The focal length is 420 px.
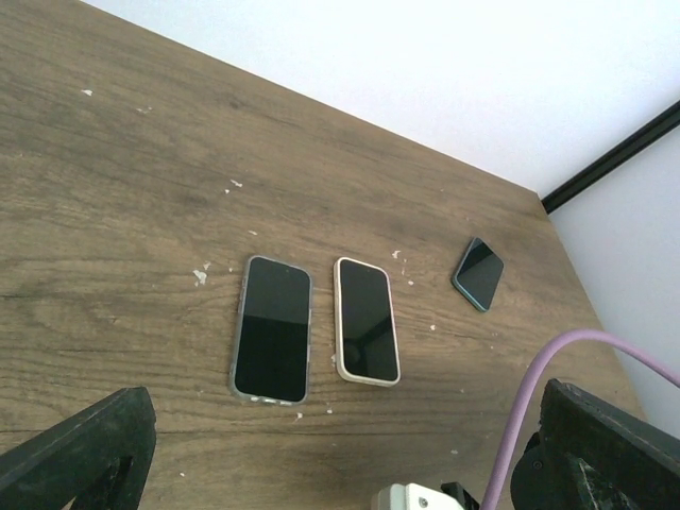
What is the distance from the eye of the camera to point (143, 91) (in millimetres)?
497

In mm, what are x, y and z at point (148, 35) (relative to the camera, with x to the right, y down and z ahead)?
(-264, -301, 555)

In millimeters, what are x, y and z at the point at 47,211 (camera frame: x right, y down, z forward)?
(-261, -41, 361)

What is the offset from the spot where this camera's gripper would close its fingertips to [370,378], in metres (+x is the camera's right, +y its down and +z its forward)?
(0.027, 0.091, 0.340)

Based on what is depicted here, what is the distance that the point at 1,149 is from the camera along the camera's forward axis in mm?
370

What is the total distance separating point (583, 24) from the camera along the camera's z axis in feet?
2.08

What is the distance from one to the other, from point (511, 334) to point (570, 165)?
1.625 feet

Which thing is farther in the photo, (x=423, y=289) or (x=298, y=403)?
(x=423, y=289)

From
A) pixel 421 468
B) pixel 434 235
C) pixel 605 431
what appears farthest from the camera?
pixel 434 235

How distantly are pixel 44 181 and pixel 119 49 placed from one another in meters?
0.24

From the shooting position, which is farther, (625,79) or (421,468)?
(625,79)

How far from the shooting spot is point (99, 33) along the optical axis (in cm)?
50.9

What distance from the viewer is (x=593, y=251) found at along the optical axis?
89.6 cm

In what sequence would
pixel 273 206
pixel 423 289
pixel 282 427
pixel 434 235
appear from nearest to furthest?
1. pixel 282 427
2. pixel 273 206
3. pixel 423 289
4. pixel 434 235

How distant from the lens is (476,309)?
614 mm

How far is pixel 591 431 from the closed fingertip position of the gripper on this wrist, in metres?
0.05

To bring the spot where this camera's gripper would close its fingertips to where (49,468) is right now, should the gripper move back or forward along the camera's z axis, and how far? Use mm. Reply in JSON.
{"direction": "back", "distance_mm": 32}

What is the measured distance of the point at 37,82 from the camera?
42.6 cm

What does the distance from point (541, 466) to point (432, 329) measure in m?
0.31

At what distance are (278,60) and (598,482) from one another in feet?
2.17

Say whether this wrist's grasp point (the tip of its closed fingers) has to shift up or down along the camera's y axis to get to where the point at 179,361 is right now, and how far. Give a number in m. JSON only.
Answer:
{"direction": "down", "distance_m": 0.053}

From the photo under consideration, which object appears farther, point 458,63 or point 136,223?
point 458,63

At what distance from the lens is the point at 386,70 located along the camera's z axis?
66.2 centimetres

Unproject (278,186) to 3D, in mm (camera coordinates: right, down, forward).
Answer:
(-84, -92, 533)

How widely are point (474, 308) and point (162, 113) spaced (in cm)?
49.2

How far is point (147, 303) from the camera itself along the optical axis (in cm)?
36.5

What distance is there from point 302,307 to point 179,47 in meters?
0.42
